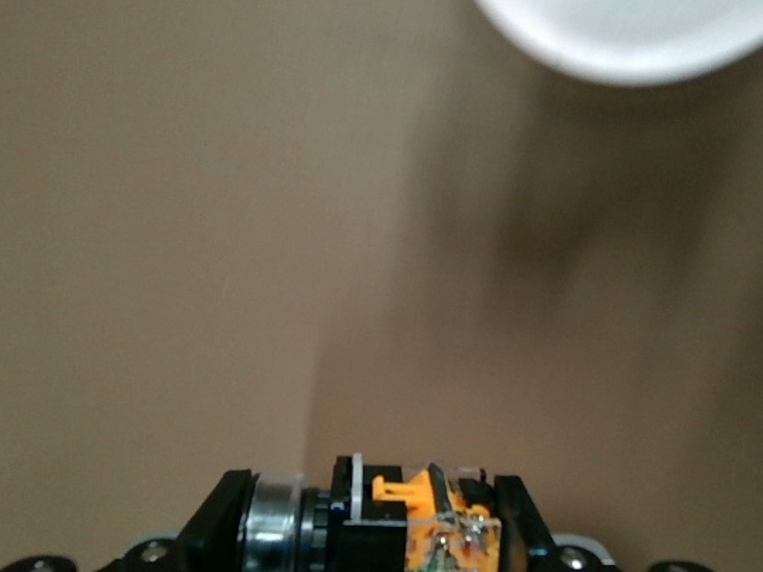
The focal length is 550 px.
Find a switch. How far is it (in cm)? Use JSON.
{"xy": [411, 559], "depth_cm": 13.3}
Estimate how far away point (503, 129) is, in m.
0.285
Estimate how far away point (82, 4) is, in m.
0.287
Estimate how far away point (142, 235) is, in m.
0.336
